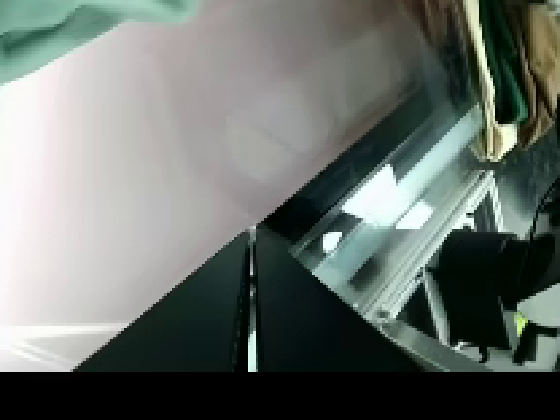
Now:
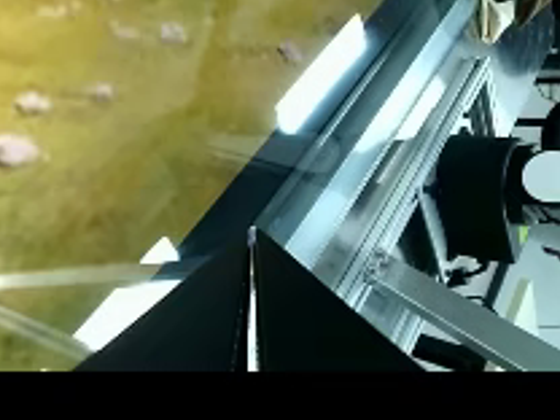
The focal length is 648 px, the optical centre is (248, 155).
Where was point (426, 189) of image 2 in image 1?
[429, 270]
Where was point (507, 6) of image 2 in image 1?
[509, 130]
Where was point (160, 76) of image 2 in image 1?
[211, 118]
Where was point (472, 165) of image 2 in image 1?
[471, 252]
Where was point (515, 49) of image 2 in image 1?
[521, 174]
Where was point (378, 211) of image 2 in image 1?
[384, 281]
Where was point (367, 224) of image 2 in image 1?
[373, 290]
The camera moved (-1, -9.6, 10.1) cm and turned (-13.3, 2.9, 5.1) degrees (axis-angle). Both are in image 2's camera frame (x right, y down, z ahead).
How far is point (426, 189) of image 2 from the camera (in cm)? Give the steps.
In image 1: (429, 270)
Lens distortion: small
Without the rotation = (429, 270) rotated by (13.3, -2.9, -5.1) degrees = (395, 103)
Parallax in y = 103 - 189 = -86 px
Pixels from centre = 103 - 155 = -52 px
Depth = (focal length × move down - pixels from centre × move ahead) / parallax = (648 × (-9.6) - (-52) × 10.1) / (-86) = (-6220.8 - (-525.2)) / (-86) = -5695.6 / (-86) = 66.2 cm
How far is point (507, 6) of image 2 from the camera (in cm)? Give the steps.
In image 1: (509, 130)
Lens distortion: small
Without the rotation = (509, 130) rotated by (13.3, -2.9, -5.1) degrees = (471, -45)
Parallax in y = -45 - 6 = -51 px
Pixels from centre = -45 - 155 = -200 px
Depth = (focal length × move down - pixels from centre × move ahead) / parallax = (648 × (-9.6) - (-200) × 10.1) / (-51) = (-6220.8 - (-2020)) / (-51) = -4200.8 / (-51) = 82.4 cm
